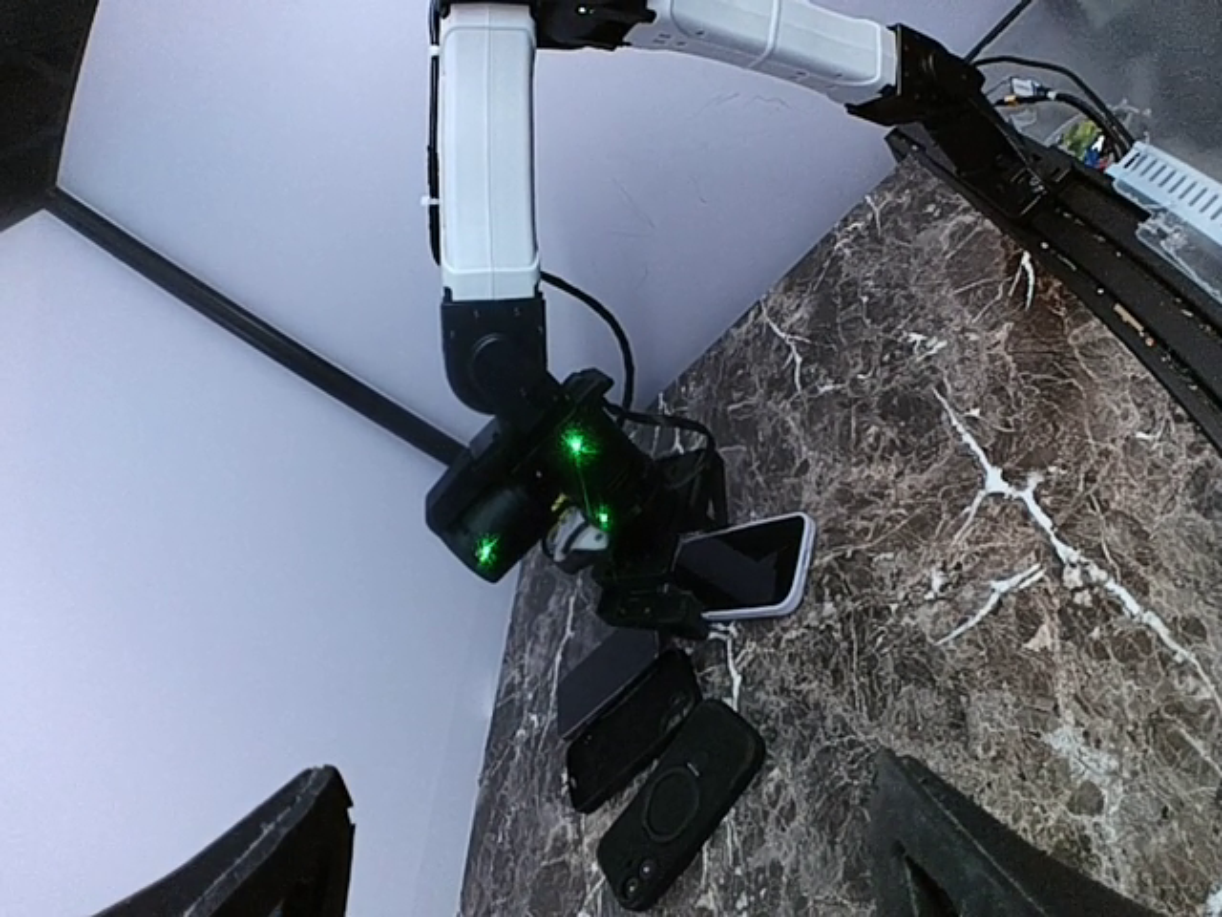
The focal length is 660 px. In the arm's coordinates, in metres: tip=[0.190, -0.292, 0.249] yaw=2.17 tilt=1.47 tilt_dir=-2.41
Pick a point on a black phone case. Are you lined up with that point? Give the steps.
Black phone case: at (621, 744)
Spot straight below the gripper: (1075, 897)
Error right in the picture ≈ -0.273 m
Error up in the picture ≈ 0.234 m
Picture right, in the arm's axes = (cos(yaw), sin(yaw)) = (cos(2.17), sin(2.17)) = (-0.564, 0.826)
Picture up, in the arm's axes = (-sin(yaw), cos(yaw)) = (-0.826, -0.564)
Move = error right × picture right + error up × picture up = -0.273 × (-0.564, 0.826) + 0.234 × (-0.826, -0.564) = (-0.039, -0.357) m
Goal = tip + move = (0.190, -0.292) + (-0.039, -0.357) = (0.151, -0.649) m
Length of the move = √((-0.039)² + (-0.357)²) = 0.359 m
Lined up (within 0.02 m)? 0.359 ≥ 0.02, so no
